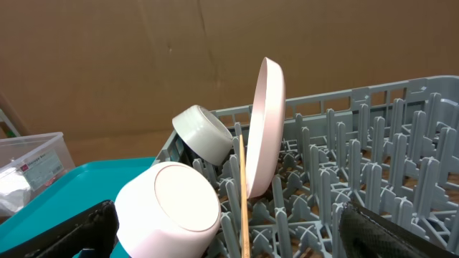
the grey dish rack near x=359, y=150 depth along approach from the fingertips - 185 millimetres.
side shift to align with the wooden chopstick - Right 19 millimetres.
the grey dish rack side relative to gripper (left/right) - Right.
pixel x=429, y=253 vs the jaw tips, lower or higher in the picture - Lower.
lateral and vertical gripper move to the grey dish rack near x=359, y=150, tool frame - Right 167 millimetres; down 77 millimetres.
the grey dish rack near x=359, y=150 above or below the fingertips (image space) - Above.
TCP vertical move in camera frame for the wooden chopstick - Down.
